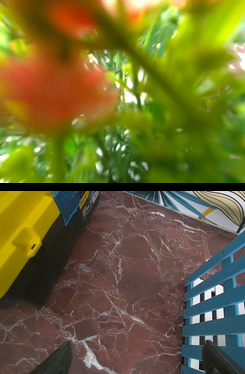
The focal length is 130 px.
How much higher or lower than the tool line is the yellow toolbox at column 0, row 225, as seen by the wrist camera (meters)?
0.066 up
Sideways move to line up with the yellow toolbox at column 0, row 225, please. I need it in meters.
0.145 left
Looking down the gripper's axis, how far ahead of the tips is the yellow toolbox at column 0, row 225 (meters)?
0.083
